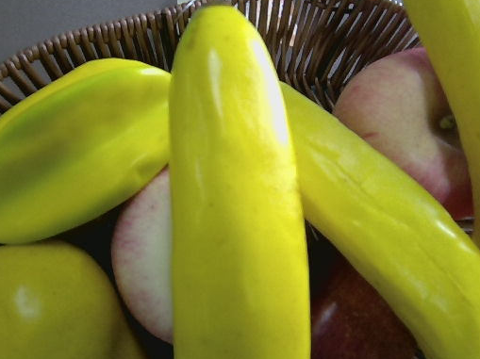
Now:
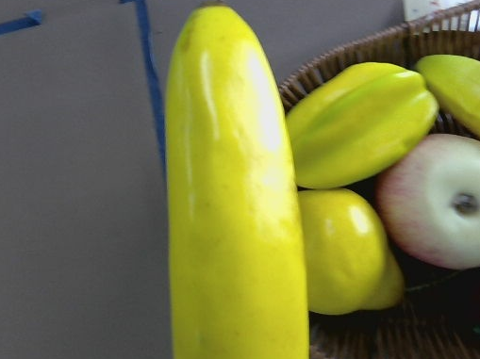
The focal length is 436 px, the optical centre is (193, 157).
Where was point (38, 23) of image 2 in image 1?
out of view
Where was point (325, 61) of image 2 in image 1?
[49, 51]
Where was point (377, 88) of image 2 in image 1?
[101, 86]
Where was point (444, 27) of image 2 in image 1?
hidden
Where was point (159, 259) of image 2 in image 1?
out of view
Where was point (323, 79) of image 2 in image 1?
[51, 78]
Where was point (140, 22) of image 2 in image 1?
out of view
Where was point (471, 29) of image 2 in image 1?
hidden
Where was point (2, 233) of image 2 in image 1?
out of view
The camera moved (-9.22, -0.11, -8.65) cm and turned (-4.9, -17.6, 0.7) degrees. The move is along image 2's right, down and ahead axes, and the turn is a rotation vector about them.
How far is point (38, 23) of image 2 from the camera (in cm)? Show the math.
In image 1: out of view, so can't triangulate
Depth ≈ 38.2 cm
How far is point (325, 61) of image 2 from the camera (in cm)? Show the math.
In image 1: (49, 51)
Lens distortion: small
With the camera's turn undone = (49, 51) rotated by (4.9, 17.6, -0.7) degrees = (185, 18)
Shift in x = 185 - 325 = -140 px
Pixels from centre = 185 - 193 = -8 px
Depth = (focal length * move right - pixels from centre * move ahead) / shift = (436 * (-9.22) - (-8) * (-8.65)) / (-140) = (-4019.92 - 69.2) / (-140) = -4089.12 / (-140) = 29.2 cm
